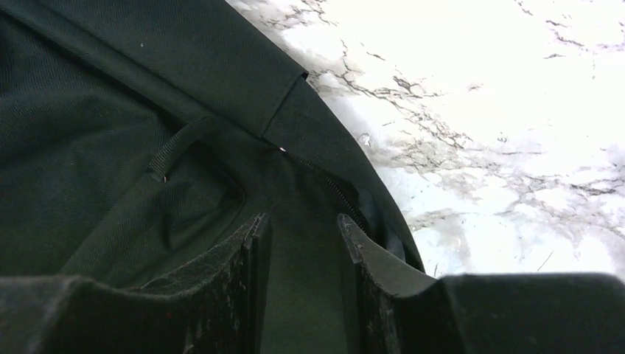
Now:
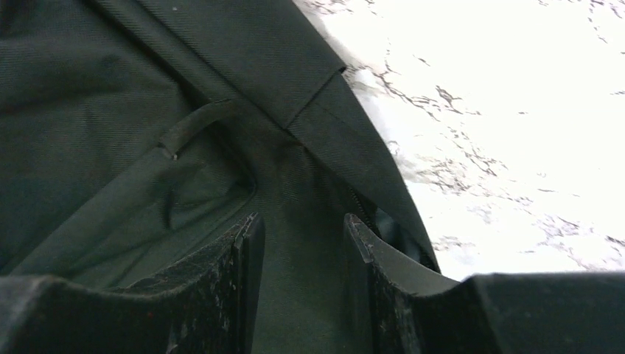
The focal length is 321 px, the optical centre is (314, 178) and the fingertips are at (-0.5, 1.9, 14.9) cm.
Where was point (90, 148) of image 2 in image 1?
[82, 187]
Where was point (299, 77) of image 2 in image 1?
[265, 87]
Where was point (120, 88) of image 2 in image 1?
[103, 125]
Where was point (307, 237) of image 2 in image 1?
[302, 235]
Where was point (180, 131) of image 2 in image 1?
[166, 154]
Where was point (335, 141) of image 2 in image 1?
[310, 142]
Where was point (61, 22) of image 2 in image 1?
[40, 74]
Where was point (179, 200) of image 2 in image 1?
[175, 220]
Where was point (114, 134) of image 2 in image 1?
[104, 169]
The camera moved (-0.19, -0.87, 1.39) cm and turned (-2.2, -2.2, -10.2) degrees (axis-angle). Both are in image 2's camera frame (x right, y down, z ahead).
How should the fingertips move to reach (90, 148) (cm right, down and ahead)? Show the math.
Match in image 1: (82, 187)
Lens distortion: small
Without the rotation = (82, 187) rotated by (2.2, 2.2, 10.2) degrees = (103, 136)
Shift in x = 103 - 90 = 13 px
Pixels from centre = 103 - 314 = -211 px
Depth = (focal length * move right - pixels from centre * move ahead) / shift = (321 * (-0.19) - (-211) * 1.39) / 13 = (-60.99 - (-293.29)) / 13 = 232.3 / 13 = 17.9 cm
Right of the camera ≈ -12.7 cm
Down from the camera ≈ -1.7 cm
From the fingertips = (right, down, depth) - fingertips = (-12.7, -1.7, 17.9) - (-0.5, 1.9, 14.9) = (-12.2, -3.6, 3.0) cm
Is that point where the fingertips would close? no
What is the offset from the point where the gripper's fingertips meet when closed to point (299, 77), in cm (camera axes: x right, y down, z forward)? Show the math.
Match in image 1: (265, 87)
Lens distortion: small
Without the rotation = (265, 87) rotated by (2.2, 2.2, 10.2) degrees = (295, 68)
Shift in y = 68 - 77 = -9 px, too small to triangulate
Depth by eye ≈ 17.7 cm
Right of the camera = (x - centre x) * depth / focal length = (299 - 314) * 17.7 / 321 = -0.8 cm
Down from the camera = (y - centre y) * depth / focal length = (77 - 178) * 17.7 / 321 = -5.6 cm
From the fingertips = (right, down, depth) - fingertips = (-0.8, -5.6, 17.7) - (-0.5, 1.9, 14.9) = (-0.3, -7.5, 2.8) cm
Is that point where the fingertips would close? no
